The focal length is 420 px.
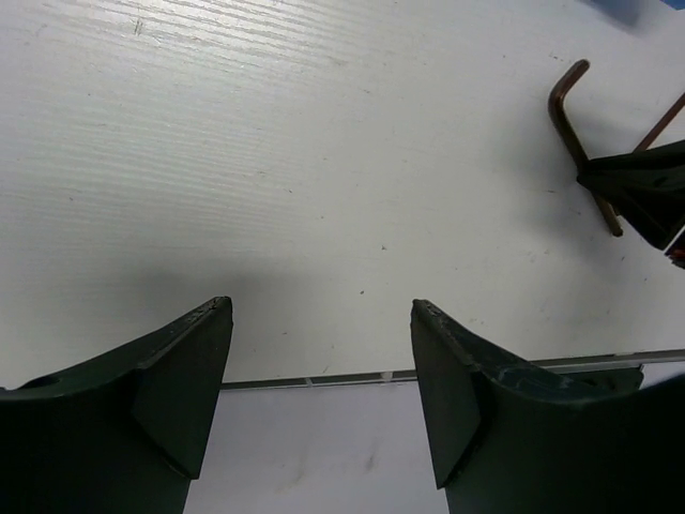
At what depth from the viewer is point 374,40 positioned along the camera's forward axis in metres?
0.240

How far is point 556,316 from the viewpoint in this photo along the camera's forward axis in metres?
0.384

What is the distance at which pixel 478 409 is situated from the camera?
7.8 cm

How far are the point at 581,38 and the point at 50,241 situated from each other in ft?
1.179

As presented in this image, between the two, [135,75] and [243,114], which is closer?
[135,75]

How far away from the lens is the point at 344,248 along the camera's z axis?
0.915ft

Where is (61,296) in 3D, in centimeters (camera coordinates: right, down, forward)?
(-14.7, 1.9, 22.5)

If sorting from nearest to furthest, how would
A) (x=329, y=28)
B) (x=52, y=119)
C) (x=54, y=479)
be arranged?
(x=54, y=479), (x=52, y=119), (x=329, y=28)

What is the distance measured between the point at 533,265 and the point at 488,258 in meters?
0.051

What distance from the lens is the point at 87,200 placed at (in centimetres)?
21.4

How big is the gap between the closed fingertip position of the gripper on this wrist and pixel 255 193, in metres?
0.118

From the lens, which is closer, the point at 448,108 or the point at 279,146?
the point at 279,146

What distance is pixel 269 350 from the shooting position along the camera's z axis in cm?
28.4

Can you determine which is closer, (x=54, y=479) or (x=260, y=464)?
(x=54, y=479)

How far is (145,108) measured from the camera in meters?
0.210

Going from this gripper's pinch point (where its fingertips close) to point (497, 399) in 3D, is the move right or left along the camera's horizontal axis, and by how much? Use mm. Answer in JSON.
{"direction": "right", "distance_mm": 32}

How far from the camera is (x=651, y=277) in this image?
41.9cm

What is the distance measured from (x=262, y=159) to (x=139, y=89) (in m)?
0.070

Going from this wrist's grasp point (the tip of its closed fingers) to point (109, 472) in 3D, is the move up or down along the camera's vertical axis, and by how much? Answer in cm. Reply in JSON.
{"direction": "down", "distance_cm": 2.0}

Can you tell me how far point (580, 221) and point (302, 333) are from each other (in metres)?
0.254

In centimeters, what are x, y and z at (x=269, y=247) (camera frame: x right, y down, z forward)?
(-4.0, -0.8, 25.9)

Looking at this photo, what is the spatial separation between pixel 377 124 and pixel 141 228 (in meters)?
0.150

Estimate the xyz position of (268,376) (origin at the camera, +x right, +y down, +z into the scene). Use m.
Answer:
(-0.046, 0.080, 0.291)

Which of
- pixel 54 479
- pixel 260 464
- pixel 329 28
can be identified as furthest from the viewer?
pixel 260 464

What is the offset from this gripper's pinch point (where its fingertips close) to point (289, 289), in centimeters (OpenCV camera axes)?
(-2.4, 0.2, 12.5)

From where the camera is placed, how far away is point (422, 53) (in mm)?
253

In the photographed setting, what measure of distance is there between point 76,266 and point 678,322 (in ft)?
1.911
